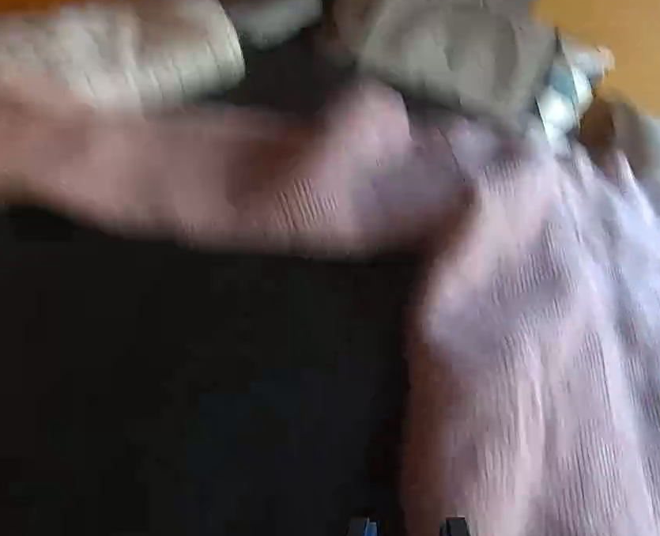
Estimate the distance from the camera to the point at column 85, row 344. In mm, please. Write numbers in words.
one hundred ninety-one millimetres
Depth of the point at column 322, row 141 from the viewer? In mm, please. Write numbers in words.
three hundred four millimetres
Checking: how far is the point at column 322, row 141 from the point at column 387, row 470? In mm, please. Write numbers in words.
two hundred seven millimetres
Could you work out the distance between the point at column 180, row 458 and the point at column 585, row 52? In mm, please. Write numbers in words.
one thousand eight millimetres
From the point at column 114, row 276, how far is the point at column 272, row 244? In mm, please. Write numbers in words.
eighty-three millimetres
